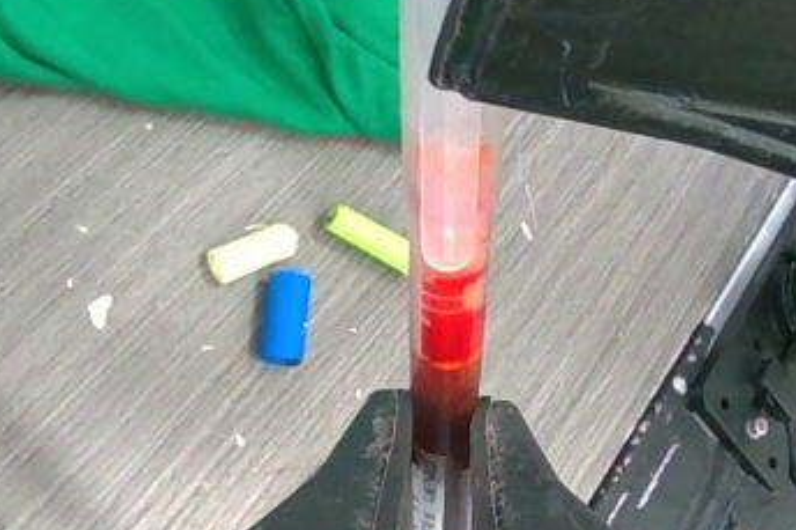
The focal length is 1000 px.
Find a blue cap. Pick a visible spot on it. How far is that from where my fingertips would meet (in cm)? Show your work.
Where the fingertips would meet: at (429, 425), depth ≈ 14.9 cm
Blue cap: at (285, 297), depth ≈ 34.5 cm
Forward = object depth - fingertip depth = 34.5 - 14.9 = 19.6 cm
Right of the fingertips ≈ -5.3 cm
Down from the fingertips ≈ -2.0 cm
Total distance = √(forward² + right² + down²) = √(19.6² + (-5.3)² + (-2.0)²) = 20.4 cm
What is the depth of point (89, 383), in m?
0.314
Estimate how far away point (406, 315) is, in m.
0.386
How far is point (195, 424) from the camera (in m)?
0.331
